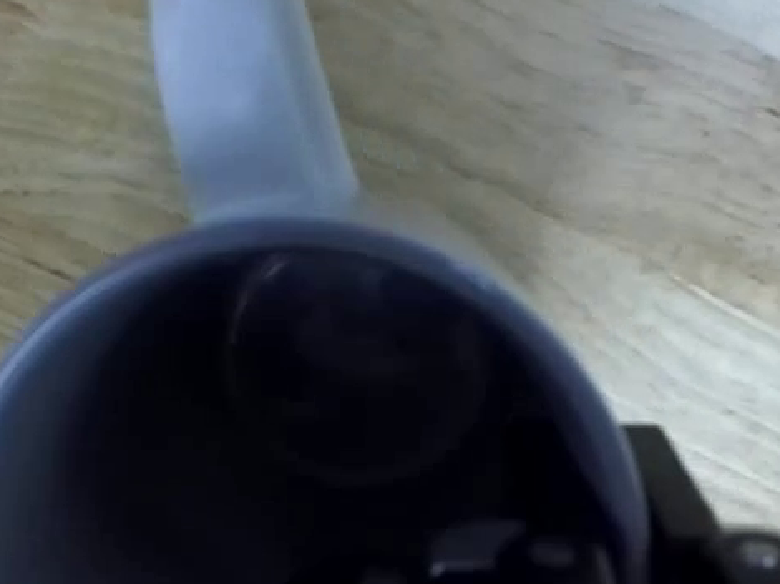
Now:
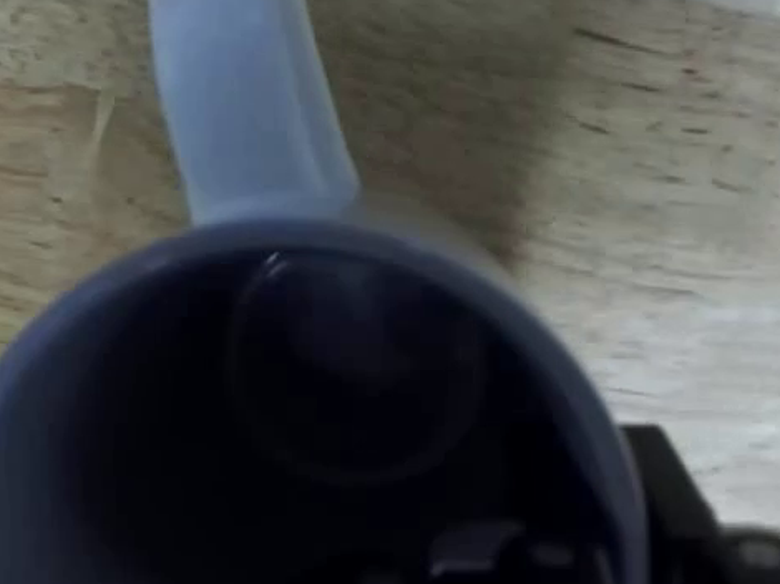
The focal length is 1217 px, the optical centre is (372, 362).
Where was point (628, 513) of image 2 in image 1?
on the gripper
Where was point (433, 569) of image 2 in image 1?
on the gripper
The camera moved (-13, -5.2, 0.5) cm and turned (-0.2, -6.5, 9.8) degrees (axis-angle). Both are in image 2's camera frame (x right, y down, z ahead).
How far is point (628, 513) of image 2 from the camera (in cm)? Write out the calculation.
Same point in image 1: it moves with the camera, so can't triangulate
Depth by eye ≈ 13.8 cm
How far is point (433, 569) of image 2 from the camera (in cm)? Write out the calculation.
Same point in image 1: it moves with the camera, so can't triangulate
Depth by eye ≈ 13.2 cm
